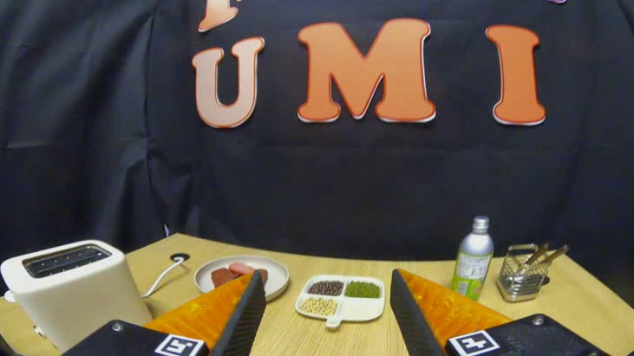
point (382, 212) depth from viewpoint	30.3 inches
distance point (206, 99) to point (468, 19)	35.3 inches
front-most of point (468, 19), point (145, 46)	point (468, 19)
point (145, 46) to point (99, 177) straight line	27.3 inches
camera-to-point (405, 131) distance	27.8 inches
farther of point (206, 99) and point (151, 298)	point (206, 99)
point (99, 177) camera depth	33.7 inches
